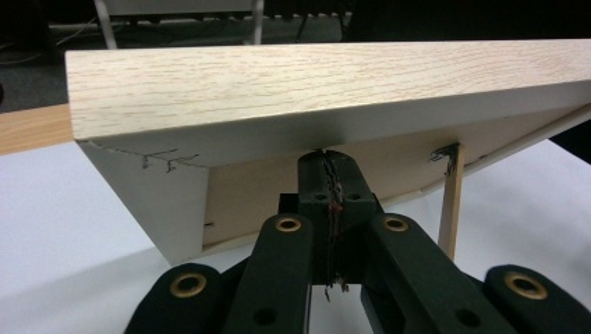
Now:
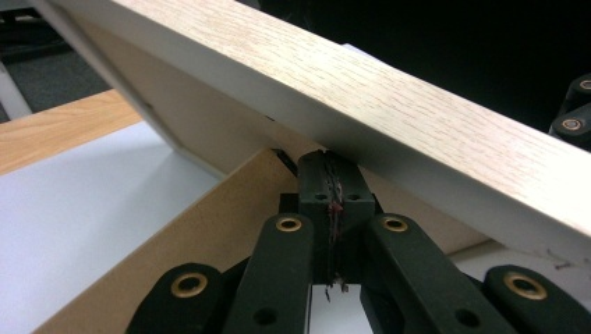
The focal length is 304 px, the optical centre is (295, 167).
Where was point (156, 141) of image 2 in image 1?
hidden
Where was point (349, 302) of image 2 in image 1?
hidden
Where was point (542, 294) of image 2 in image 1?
on the gripper
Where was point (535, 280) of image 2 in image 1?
on the gripper
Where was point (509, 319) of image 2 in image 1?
on the gripper
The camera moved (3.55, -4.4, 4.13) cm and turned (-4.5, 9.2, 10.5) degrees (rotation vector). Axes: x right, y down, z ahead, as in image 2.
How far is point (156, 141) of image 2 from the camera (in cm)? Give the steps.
Same point in image 1: hidden, so can't triangulate
Depth: about 30.8 cm
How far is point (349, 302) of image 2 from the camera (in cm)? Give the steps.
Same point in image 1: hidden, so can't triangulate
Depth: about 22.5 cm
